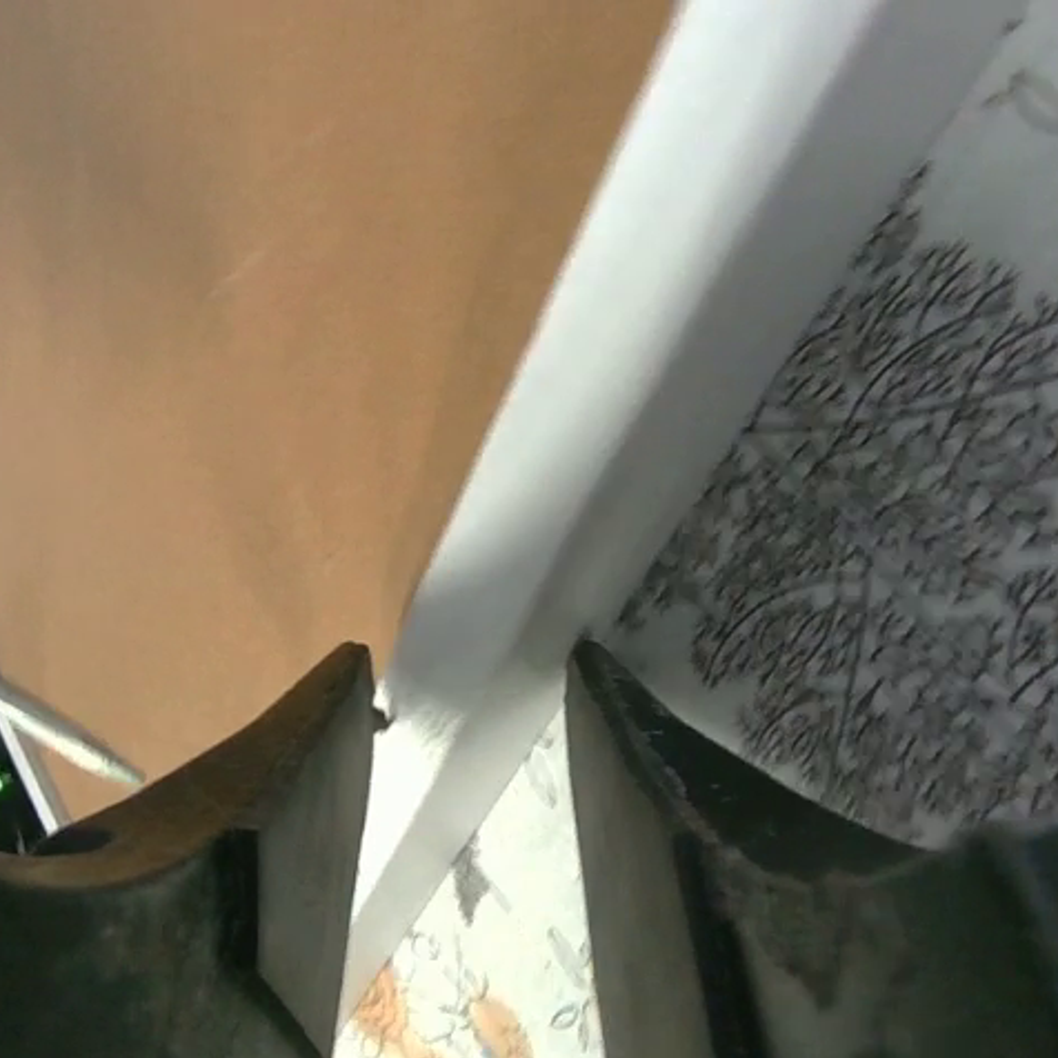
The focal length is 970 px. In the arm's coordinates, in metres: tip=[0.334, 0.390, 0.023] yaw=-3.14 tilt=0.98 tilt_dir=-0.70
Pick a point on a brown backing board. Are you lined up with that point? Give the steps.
Brown backing board: pixel (232, 201)
Where the gripper would land if lowered straight down: (499, 651)
Gap right in the image ≈ -0.071 m
Gap up in the image ≈ 0.070 m
Image right, in the arm's axes = (cos(yaw), sin(yaw)) = (cos(-3.14), sin(-3.14)) = (-1.000, -0.002)
Image up, in the arm's axes = (-sin(yaw), cos(yaw)) = (0.002, -1.000)
Move = gap right * image right + gap up * image up = -0.071 * (-1.000, -0.002) + 0.070 * (0.002, -1.000) = (0.071, -0.070) m
New position = tip + move = (0.334, 0.390) + (0.071, -0.070) = (0.405, 0.320) m
Length of the move = sqrt(0.071^2 + (-0.070)^2) = 0.100 m
Lined up (within 0.02 m)? 0.100 >= 0.02, so no
